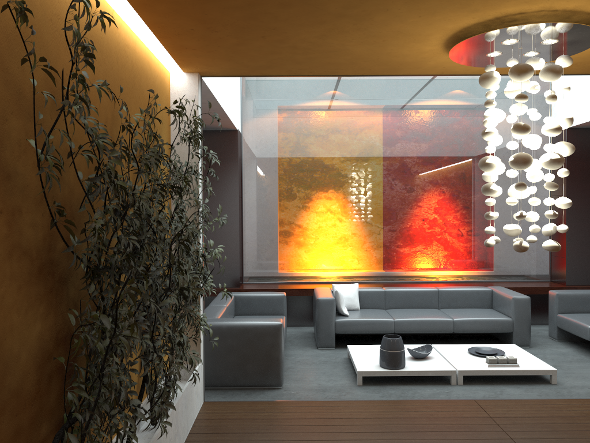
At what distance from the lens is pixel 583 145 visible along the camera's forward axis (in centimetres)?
775

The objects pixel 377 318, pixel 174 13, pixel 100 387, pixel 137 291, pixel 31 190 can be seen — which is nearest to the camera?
pixel 137 291

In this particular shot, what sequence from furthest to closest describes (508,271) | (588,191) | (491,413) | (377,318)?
(508,271) → (588,191) → (377,318) → (491,413)

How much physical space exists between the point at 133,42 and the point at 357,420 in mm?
3400

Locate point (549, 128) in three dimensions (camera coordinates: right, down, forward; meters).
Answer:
(1.71, -0.62, 3.44)

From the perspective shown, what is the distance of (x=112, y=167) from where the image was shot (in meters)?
2.05

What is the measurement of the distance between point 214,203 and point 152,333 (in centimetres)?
536

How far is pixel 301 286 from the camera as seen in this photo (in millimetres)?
7924

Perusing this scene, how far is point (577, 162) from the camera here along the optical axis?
7.76m

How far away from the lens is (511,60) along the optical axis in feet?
11.9

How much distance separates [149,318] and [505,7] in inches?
111

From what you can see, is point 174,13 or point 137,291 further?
point 174,13

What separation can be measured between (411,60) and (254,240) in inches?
183

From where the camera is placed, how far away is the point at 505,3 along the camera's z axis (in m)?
3.07

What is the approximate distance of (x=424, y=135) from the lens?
8.22 metres

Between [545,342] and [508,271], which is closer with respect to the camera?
[545,342]

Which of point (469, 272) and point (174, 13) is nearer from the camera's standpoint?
point (174, 13)

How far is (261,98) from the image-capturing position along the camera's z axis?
323 inches

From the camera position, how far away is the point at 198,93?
455 cm

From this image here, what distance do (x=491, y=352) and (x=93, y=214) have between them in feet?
15.5

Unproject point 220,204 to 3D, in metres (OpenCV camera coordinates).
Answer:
(-1.12, -0.26, 7.75)

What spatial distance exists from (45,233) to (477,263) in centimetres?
728

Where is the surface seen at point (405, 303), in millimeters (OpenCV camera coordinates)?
(1556, 1144, 7170)
